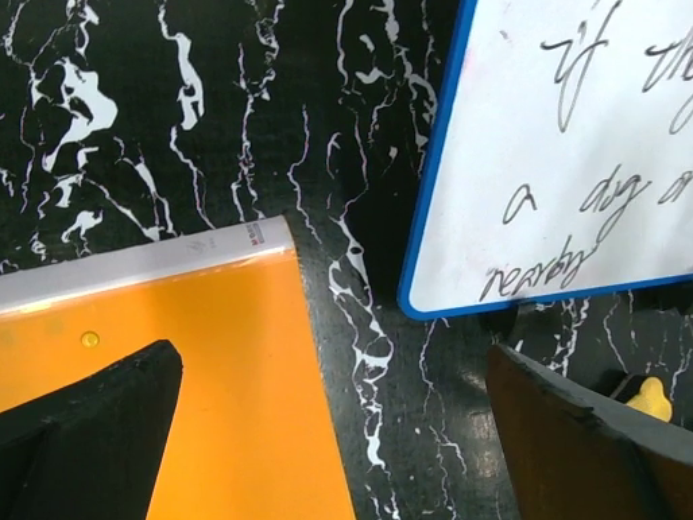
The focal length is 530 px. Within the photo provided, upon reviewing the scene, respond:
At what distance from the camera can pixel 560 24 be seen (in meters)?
0.224

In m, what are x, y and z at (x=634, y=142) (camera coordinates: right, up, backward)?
(0.152, 0.062, -0.278)

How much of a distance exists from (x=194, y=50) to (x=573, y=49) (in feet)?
0.636

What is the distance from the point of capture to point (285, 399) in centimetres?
29.8

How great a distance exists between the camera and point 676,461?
0.224ft

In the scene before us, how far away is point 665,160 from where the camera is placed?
29.5cm

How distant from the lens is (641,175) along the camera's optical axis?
0.967 feet

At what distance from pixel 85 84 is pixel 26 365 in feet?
0.480

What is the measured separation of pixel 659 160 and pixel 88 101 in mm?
311

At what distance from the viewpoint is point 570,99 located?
24.8cm

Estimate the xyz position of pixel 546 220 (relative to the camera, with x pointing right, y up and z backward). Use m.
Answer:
(0.110, 0.022, -0.289)

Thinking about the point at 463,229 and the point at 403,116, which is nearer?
the point at 463,229

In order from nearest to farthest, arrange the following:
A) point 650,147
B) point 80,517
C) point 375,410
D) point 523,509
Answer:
point 80,517
point 523,509
point 650,147
point 375,410

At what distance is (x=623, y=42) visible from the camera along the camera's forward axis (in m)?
0.240

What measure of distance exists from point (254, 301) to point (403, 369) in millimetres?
106

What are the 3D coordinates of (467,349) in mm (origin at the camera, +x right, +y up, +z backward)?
(79, -59, -343)

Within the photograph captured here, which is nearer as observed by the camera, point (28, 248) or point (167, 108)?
point (28, 248)

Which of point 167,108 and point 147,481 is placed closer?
point 147,481

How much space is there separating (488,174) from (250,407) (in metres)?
0.178

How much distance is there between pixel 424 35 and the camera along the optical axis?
336 mm

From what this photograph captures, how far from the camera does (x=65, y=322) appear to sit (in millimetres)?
256

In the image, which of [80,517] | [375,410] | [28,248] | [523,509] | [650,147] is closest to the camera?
[80,517]

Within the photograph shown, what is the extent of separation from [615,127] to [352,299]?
0.553 ft
